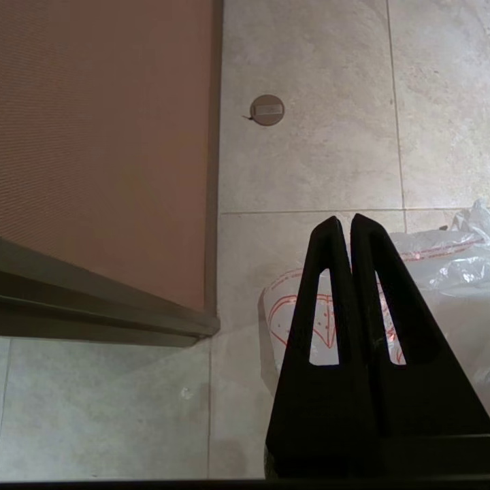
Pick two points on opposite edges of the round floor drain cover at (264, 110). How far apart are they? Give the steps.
Real size ≈ 5.6 cm
Opposite edges: (250, 110), (284, 110)
Size in the image = 284 - 250 = 34 px
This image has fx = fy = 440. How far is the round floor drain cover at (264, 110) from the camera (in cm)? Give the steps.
Depth = focal length × real size / size in the image = 440 × 5.6 / 34 = 72.5 cm
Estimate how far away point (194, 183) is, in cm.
56.6
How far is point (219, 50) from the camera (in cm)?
75.5
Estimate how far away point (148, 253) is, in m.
0.399
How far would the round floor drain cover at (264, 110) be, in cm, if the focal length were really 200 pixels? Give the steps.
Depth = focal length × real size / size in the image = 200 × 5.6 / 34 = 32.9 cm
